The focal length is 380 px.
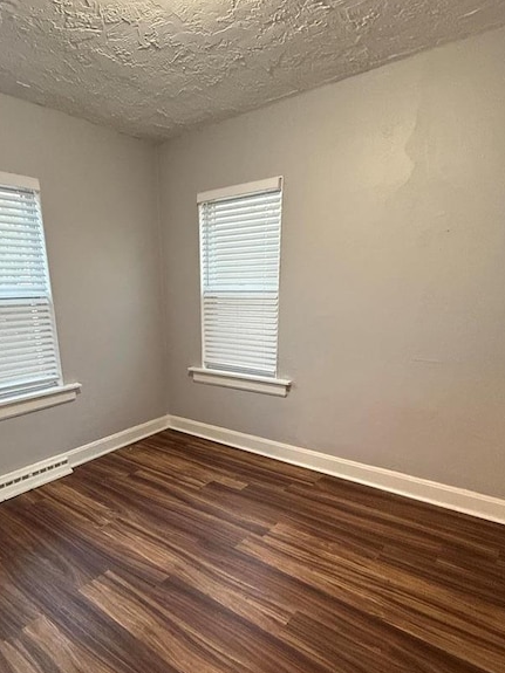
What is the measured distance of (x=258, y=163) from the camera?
2.90 metres

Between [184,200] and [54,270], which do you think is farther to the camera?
[184,200]

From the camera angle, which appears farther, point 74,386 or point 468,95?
point 74,386

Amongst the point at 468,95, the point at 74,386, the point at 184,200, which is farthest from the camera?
the point at 184,200

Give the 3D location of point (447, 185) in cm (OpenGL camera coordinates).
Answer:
(99, 75, -234)

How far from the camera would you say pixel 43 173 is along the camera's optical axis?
2.59m

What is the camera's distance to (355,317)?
103 inches

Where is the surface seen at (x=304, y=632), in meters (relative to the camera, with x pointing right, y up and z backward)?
(0.21, -1.19, -1.38)

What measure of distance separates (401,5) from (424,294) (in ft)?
4.20

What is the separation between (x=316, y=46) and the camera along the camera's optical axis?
221 centimetres

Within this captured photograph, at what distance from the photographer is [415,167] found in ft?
7.89

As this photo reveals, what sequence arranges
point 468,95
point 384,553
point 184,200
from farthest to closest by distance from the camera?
1. point 184,200
2. point 468,95
3. point 384,553

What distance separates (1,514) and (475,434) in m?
2.87

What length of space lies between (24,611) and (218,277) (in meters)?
2.55

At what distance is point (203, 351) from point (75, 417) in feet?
3.93

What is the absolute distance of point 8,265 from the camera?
7.82ft

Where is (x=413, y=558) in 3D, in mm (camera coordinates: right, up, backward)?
(791, -1123, -1850)

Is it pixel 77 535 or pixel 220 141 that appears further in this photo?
pixel 220 141

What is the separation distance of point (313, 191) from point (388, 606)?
237 centimetres

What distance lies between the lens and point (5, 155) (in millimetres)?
2386

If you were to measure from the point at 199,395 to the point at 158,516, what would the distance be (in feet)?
4.52

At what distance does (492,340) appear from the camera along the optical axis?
2242mm

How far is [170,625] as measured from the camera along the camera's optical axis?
1349mm
